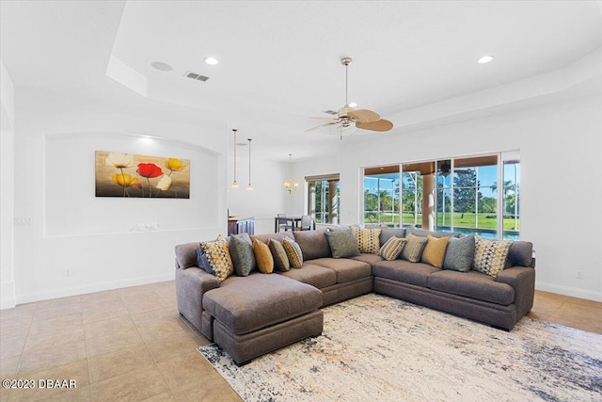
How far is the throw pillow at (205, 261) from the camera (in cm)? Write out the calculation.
Edges: (200, 244), (212, 275)
Physical size ≈ 37.4 cm
Size in pixels = √((212 - 200)² + (275 - 244)²) = 33 px
Focal length ≈ 300 px
Distance from the camera = focal length · physical size / size in pixels = 300 · 37.4 / 33 = 340.0 cm
